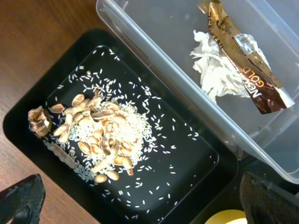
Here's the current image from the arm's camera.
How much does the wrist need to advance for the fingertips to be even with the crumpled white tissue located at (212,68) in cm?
19.6 cm
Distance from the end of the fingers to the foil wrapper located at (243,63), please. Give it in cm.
22.0 cm
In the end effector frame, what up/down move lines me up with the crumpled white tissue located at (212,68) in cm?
0.7 cm up
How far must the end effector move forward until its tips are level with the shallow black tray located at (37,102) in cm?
18.6 cm
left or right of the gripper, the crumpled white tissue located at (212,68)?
Right
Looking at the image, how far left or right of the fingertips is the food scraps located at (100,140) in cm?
6.2 cm to the left
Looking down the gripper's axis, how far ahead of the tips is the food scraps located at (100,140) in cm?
17.2 cm
